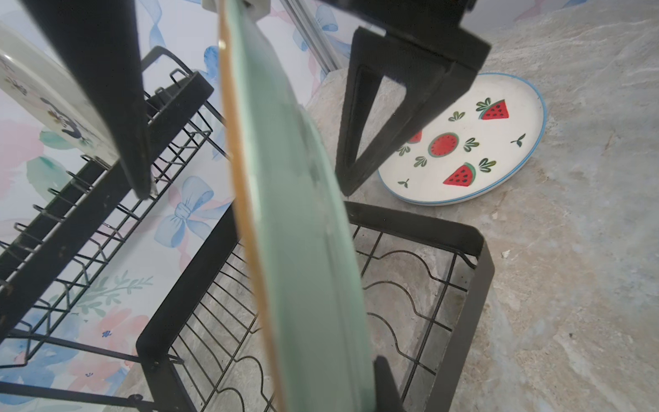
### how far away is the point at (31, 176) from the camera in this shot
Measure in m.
0.450 m

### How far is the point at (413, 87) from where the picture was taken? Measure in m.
0.117 m

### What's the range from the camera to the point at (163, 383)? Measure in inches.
14.0 in

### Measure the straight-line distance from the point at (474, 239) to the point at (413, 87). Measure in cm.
15.9 cm

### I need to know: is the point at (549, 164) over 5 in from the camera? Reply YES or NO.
YES

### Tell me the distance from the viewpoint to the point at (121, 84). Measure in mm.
70 mm

